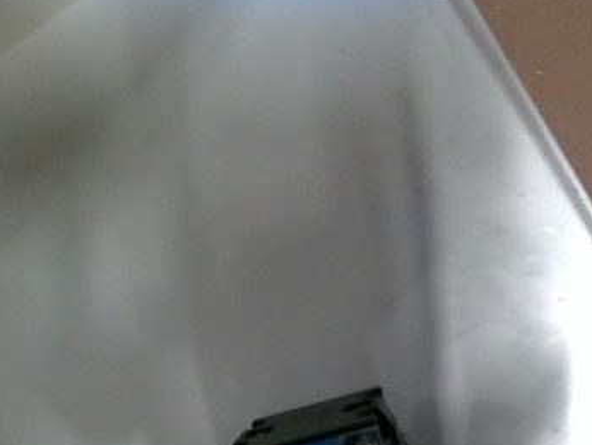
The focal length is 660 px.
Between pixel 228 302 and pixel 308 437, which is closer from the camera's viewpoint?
pixel 308 437

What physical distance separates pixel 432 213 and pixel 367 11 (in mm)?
47

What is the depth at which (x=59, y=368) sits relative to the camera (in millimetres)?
169

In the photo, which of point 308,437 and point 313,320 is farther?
point 313,320

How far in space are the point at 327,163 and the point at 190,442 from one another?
0.076 meters

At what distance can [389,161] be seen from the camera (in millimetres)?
148

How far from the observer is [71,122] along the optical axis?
0.533 ft

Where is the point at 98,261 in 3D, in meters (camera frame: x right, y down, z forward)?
(-0.046, 0.010, 0.164)

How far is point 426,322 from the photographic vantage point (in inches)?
5.82

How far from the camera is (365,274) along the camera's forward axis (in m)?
0.149

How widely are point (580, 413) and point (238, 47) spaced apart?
0.119 metres

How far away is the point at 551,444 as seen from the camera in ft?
0.506

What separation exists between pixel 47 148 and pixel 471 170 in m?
0.098

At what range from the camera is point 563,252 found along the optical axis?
0.143 m

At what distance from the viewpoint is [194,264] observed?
160 mm

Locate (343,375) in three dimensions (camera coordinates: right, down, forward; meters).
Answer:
(0.011, 0.037, 0.156)

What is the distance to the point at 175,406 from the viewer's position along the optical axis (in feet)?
0.539

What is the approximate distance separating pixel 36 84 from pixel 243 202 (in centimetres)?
5.5

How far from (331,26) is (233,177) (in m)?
0.040

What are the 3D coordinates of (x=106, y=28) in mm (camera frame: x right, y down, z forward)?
(-42, -43, 159)
